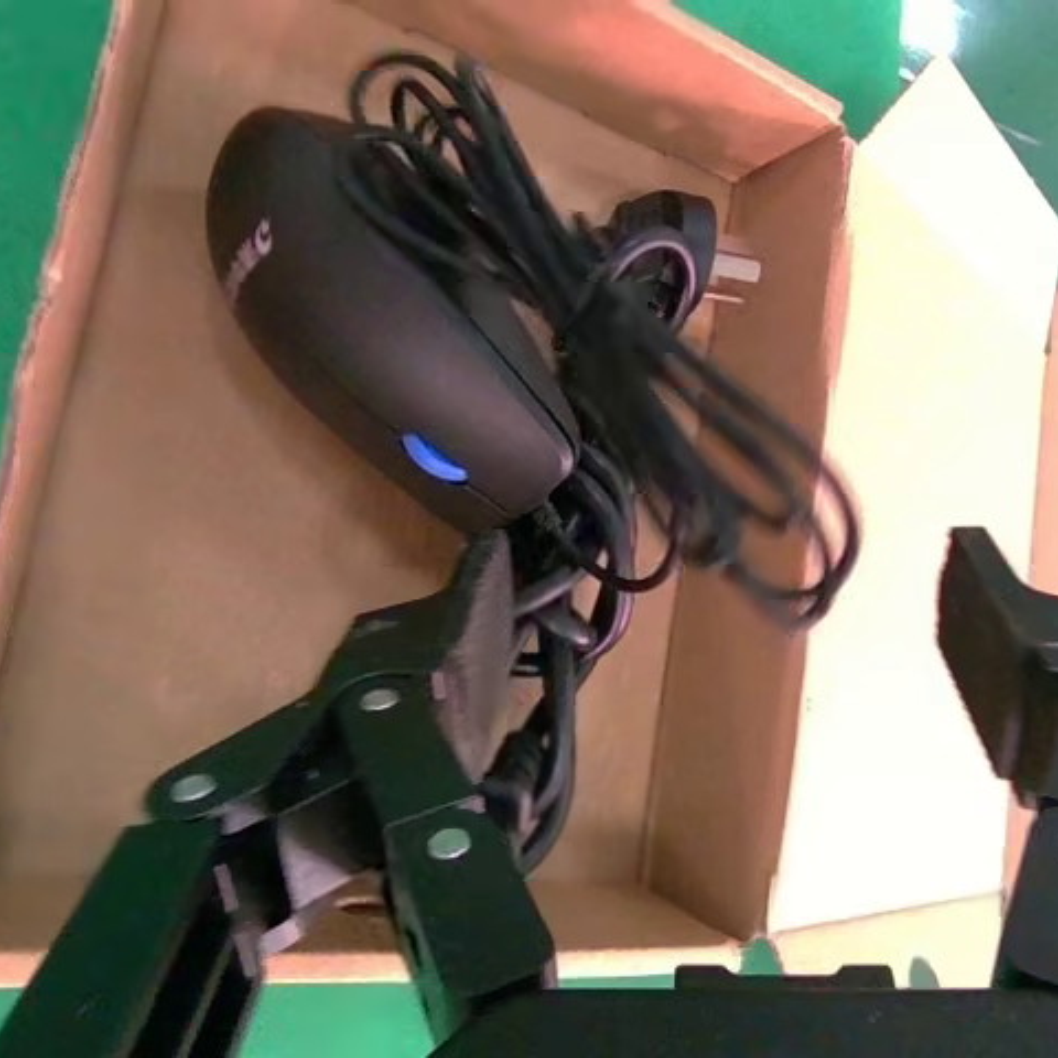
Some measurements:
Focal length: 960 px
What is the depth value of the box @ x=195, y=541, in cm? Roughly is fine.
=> 22cm.
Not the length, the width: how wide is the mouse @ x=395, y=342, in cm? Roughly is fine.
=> 4cm.
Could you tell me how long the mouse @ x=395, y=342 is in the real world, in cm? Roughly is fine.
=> 10cm.
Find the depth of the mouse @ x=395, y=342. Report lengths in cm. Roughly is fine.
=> 20cm.
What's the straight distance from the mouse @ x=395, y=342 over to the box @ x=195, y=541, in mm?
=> 72mm.
